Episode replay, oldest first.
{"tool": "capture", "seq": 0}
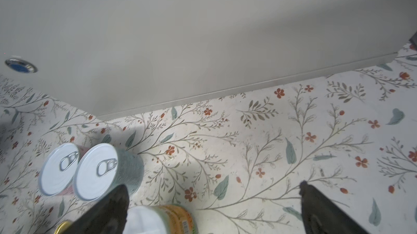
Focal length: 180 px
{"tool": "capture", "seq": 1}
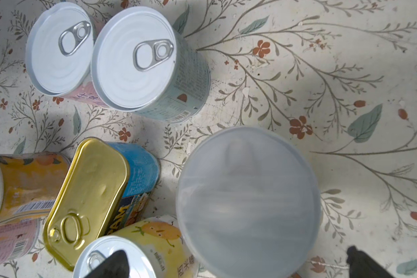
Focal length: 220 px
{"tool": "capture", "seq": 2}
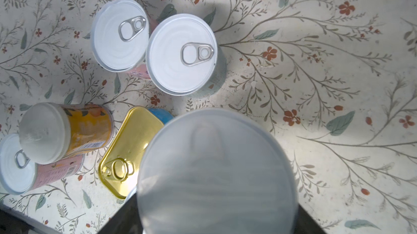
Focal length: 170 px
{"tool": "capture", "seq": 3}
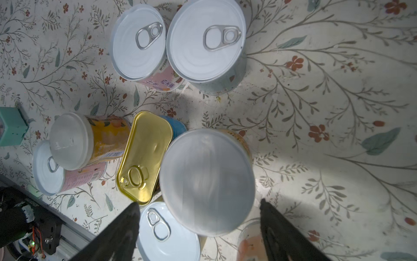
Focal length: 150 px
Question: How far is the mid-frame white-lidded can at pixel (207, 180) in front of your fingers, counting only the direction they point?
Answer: 1.6 centimetres

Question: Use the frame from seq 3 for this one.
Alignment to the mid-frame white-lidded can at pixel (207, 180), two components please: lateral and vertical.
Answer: right: 0.6 centimetres, then up: 0.8 centimetres

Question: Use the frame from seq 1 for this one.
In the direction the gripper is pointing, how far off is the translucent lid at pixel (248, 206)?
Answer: 2.5 centimetres

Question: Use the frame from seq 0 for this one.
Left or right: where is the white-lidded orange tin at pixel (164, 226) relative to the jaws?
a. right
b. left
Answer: b

